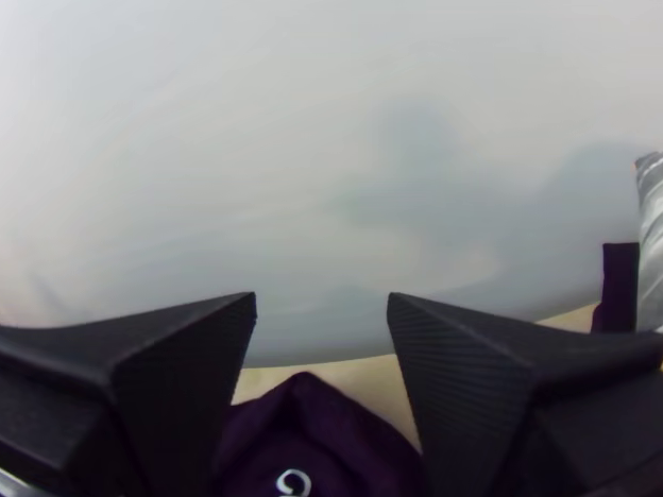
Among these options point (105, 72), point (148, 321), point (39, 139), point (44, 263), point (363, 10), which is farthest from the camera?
point (44, 263)

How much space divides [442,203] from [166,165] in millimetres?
289

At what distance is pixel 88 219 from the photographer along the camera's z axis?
0.418 m

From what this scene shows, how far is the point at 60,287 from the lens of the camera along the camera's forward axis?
54.9cm

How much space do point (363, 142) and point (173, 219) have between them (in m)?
0.239

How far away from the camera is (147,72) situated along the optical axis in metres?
0.280

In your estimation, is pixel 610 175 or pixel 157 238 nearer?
pixel 610 175

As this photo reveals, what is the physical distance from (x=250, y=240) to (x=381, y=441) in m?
0.261

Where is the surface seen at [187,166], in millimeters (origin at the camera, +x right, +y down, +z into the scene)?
(-149, -83, 349)

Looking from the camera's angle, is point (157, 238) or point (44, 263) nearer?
point (157, 238)

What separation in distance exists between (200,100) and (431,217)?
0.255 metres

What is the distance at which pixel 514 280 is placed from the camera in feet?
1.343

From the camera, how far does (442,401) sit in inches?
2.92

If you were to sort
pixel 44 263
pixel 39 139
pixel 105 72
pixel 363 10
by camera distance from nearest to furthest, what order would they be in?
pixel 363 10, pixel 105 72, pixel 39 139, pixel 44 263

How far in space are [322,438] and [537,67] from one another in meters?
0.345

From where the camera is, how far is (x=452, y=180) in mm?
334

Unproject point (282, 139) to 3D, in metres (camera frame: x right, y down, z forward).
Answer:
(-0.045, -0.099, 0.322)

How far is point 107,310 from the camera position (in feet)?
1.846

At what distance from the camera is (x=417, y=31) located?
24.5 cm

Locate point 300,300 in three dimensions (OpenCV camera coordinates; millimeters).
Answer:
(-40, 66, 464)

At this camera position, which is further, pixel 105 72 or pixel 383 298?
pixel 383 298

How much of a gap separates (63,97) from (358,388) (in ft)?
1.408

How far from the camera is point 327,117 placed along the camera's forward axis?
0.997 feet
